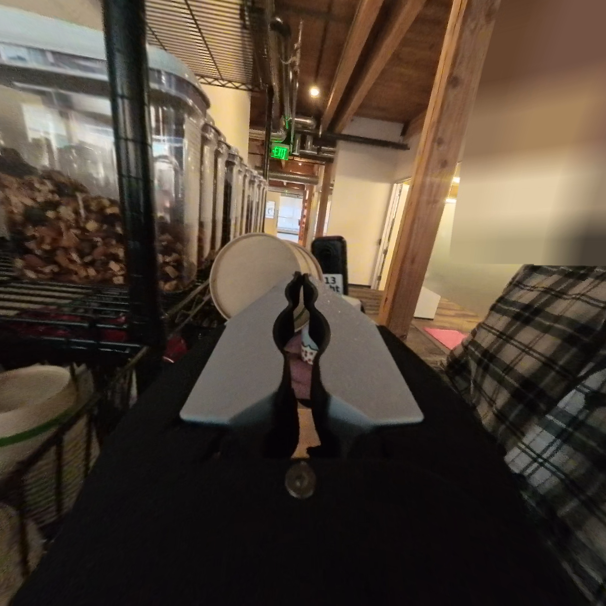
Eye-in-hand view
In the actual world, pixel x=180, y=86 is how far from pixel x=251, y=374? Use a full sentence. The straight-line distance between pixel x=180, y=86 and pixel x=251, y=374 is 0.314 m.
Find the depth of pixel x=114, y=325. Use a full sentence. Pixel x=114, y=325 lies at roughly 0.227 m from the camera.
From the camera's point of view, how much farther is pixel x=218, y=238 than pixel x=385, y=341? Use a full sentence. Relative to the camera, pixel x=218, y=238 is deeper than pixel x=385, y=341 by 0.486 m.
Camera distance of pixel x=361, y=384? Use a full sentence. The z-distance from the camera to pixel x=361, y=384 is 0.072 m.
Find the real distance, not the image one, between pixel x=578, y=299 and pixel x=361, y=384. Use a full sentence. The estimated distance from pixel x=361, y=384 to pixel x=578, y=299 is 0.319 m.
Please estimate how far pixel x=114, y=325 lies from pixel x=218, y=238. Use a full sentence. A straight line from pixel x=114, y=325 to pixel x=218, y=238 would be 0.385 m long.
